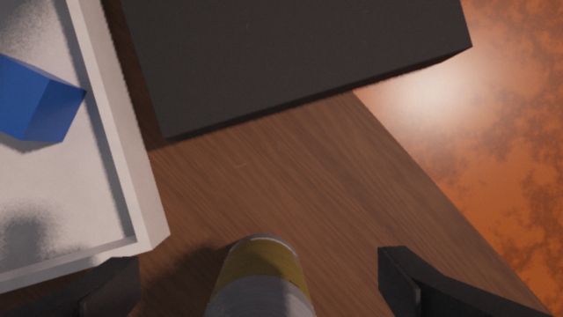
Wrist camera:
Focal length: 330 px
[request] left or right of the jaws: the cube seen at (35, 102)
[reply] Left.
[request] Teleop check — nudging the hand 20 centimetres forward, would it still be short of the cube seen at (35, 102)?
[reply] No.
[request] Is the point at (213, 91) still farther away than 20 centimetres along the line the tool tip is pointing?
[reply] No.
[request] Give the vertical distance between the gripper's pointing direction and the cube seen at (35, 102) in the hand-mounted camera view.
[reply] Up by 7.4 centimetres.
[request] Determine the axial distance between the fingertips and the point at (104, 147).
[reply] Approximately 15.1 centimetres.
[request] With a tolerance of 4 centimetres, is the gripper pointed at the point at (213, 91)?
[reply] No.
